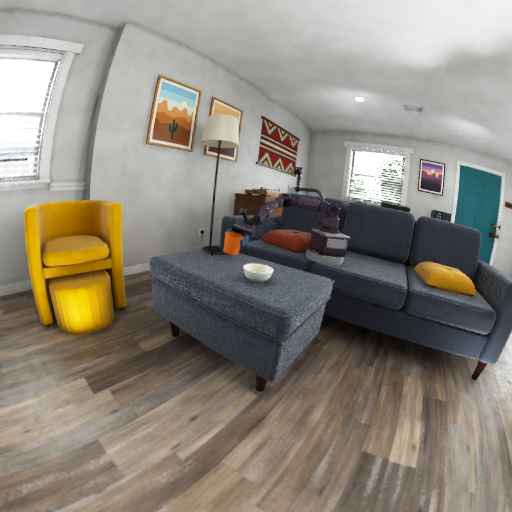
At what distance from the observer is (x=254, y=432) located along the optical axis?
2.229ft

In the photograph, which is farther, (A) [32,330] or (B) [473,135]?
(B) [473,135]

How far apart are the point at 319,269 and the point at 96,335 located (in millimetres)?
1327

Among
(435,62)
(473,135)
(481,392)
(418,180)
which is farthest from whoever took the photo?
(418,180)

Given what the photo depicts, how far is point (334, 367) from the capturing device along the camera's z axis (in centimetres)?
107.8

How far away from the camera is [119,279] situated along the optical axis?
1.301m

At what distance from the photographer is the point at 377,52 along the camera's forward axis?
1377mm

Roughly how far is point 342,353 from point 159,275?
3.501 ft

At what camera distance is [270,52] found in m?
1.771

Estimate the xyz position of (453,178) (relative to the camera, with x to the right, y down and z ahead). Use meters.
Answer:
(3.510, -1.378, 2.972)

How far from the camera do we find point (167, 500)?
366mm

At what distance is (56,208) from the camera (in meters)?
1.185

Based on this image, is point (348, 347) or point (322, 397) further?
point (348, 347)

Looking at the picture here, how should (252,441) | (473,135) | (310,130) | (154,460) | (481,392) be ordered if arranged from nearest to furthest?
(154,460), (252,441), (481,392), (473,135), (310,130)

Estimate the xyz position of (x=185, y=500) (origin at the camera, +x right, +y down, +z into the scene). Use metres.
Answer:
(-0.199, 0.690, 0.381)

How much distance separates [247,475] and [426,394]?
3.076ft

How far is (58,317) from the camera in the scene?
956mm

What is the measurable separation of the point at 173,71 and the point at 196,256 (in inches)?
76.50

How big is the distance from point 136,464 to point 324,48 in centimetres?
302.5

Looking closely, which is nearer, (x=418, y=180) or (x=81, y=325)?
(x=81, y=325)

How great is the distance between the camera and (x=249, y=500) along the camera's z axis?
1.349 ft

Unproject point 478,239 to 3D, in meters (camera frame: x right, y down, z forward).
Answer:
(1.601, -0.119, 1.148)

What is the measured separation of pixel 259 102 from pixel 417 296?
3.111 meters
